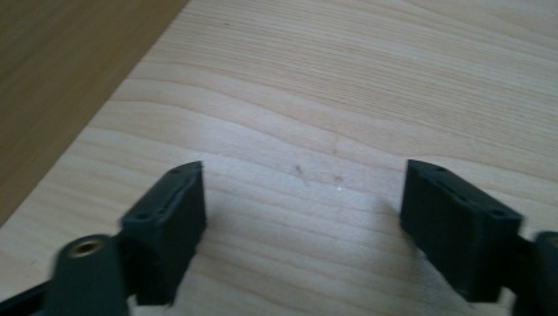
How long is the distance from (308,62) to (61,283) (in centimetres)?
12.9

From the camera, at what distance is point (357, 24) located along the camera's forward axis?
0.523ft

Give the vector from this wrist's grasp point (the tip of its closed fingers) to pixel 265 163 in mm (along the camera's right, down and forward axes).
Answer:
(-14, -4, 3)

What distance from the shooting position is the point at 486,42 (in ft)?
0.497

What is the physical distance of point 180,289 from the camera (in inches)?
3.63

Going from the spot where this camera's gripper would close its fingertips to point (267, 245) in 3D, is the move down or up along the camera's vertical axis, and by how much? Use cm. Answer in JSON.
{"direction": "down", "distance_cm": 2.4}

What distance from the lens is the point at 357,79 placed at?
0.138 m

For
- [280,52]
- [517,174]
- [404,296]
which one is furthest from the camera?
[280,52]

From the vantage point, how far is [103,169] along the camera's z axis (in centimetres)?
11.4

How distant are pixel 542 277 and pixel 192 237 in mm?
76

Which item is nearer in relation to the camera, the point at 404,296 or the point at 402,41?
the point at 404,296

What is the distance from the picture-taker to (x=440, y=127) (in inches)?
4.89

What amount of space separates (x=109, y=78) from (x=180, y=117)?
3.9 cm

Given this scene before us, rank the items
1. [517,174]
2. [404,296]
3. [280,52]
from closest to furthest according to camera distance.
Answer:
[404,296] → [517,174] → [280,52]

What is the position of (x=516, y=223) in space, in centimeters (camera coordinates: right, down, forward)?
(4.8, 1.3, 5.7)

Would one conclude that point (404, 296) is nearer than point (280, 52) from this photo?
Yes

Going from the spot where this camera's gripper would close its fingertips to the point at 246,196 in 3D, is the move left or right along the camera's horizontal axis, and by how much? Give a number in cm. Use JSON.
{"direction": "left", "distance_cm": 2.1}

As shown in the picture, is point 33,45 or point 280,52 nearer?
point 33,45

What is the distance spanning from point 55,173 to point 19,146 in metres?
0.016

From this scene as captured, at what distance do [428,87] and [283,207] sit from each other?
0.301 ft

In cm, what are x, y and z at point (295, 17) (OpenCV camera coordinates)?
(1.0, -8.0, 16.3)

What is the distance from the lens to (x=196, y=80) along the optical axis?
138mm

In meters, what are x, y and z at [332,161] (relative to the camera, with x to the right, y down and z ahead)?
(0.022, 0.001, 0.116)

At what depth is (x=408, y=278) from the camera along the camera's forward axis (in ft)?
0.307

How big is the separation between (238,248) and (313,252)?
2.6 cm

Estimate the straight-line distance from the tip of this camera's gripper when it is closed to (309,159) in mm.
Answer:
8

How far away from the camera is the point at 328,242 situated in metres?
0.099
